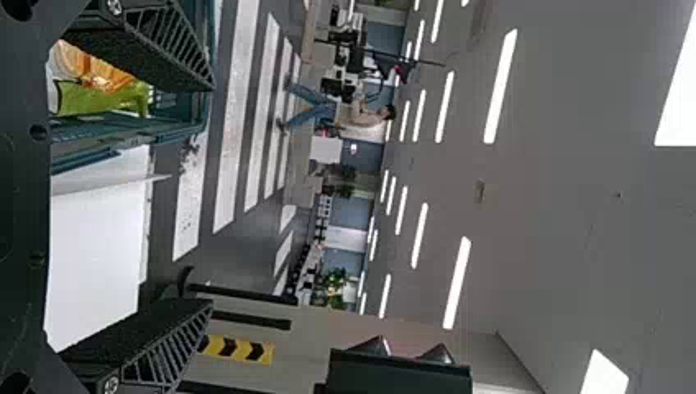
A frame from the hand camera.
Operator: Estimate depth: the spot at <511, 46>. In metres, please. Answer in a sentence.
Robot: That's 3.90 m.
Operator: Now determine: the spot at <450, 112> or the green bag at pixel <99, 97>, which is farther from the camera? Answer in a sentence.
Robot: The spot at <450, 112> is further away.
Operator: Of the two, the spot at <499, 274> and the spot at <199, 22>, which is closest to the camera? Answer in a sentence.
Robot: Pretty sure it's the spot at <199, 22>.
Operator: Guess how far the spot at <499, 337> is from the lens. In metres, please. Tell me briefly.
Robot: Somewhere near 3.15 m.
